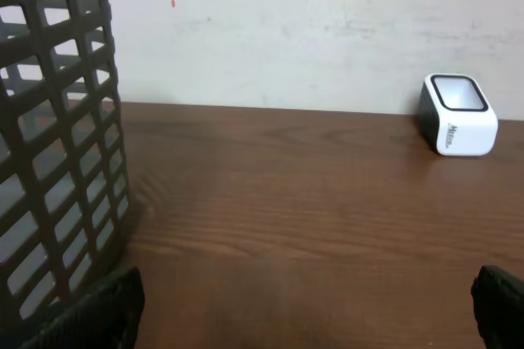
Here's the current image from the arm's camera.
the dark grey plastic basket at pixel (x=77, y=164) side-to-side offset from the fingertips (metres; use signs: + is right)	-0.146
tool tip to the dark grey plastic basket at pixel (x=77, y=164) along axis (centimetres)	12.2
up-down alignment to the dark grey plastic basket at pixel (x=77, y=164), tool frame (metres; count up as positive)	-0.021
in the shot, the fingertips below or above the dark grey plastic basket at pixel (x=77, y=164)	below
